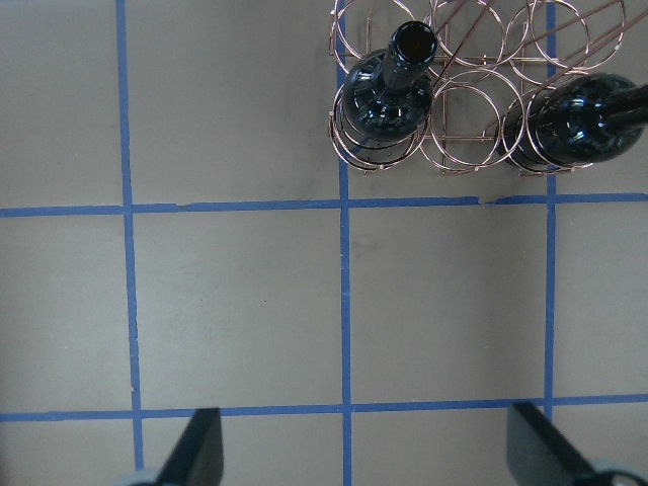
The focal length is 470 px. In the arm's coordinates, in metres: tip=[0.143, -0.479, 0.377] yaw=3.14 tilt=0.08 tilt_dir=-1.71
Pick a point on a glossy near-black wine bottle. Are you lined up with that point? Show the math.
Glossy near-black wine bottle: at (388, 86)
Where the gripper would land: (334, 289)
Offset right in the picture ≈ 0.037 m
Offset up in the picture ≈ 0.166 m
Picture right, in the arm's axes = (cos(yaw), sin(yaw)) = (cos(3.14), sin(3.14)) = (-1.000, 0.002)
Picture up, in the arm's axes = (-sin(yaw), cos(yaw)) = (-0.002, -1.000)
Move = offset right * picture right + offset up * picture up = 0.037 * (-1.000, 0.002) + 0.166 * (-0.002, -1.000) = (-0.037, -0.166) m
Target = tip + move = (0.143, -0.479) + (-0.037, -0.166) = (0.106, -0.645) m
Distance to move = sqrt((-0.037)^2 + (-0.166)^2) = 0.170 m
Lined up (within 0.02 m)? 0.170 >= 0.02, so no
